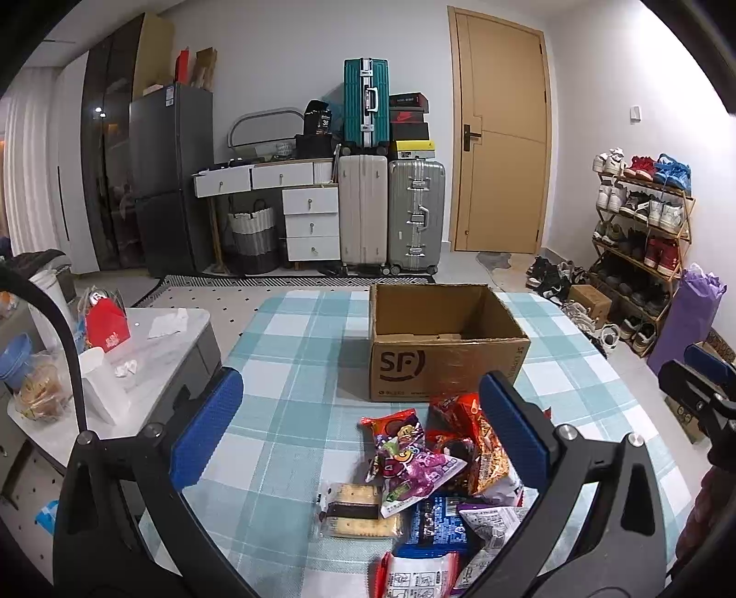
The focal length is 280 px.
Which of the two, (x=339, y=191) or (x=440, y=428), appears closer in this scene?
(x=440, y=428)

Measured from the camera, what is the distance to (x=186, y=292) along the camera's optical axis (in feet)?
6.425

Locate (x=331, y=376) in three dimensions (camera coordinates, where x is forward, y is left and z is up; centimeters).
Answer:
(47.4, 5.1, -14.9)

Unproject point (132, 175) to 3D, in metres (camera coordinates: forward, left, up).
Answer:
(1.728, 2.008, 1.013)

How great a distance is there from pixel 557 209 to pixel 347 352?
9.860 feet

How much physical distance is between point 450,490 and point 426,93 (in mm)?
2705

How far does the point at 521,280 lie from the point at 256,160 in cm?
236.5

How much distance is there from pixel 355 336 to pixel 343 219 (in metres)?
1.586

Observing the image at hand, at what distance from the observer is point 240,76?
5.784ft

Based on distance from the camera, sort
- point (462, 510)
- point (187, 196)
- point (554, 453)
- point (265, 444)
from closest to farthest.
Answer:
point (554, 453) → point (462, 510) → point (265, 444) → point (187, 196)

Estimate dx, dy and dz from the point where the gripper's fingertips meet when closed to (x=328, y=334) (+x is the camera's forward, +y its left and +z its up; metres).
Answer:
(0.459, 0.070, -0.058)

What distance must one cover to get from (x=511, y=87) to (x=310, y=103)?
1928 millimetres

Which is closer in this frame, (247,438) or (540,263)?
(247,438)

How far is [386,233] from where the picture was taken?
2076mm

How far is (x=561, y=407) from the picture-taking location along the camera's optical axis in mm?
367

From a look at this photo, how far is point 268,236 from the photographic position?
215.5 cm

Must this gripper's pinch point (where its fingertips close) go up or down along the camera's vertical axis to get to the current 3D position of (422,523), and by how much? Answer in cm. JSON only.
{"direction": "down", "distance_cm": 20.5}

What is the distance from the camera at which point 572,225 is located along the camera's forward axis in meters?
2.184

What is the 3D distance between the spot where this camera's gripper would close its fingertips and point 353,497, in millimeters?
234

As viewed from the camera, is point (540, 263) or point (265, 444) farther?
point (540, 263)

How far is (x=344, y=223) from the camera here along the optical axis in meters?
2.051

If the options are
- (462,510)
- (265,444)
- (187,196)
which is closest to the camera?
(462,510)

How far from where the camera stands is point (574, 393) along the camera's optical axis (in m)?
0.389

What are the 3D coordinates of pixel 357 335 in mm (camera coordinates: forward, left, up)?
(586, 8, -93)

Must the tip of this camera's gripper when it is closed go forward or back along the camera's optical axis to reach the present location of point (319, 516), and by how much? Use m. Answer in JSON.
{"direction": "forward", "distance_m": 0.106}

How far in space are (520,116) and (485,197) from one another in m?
0.962

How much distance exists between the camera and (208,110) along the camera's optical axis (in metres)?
1.843
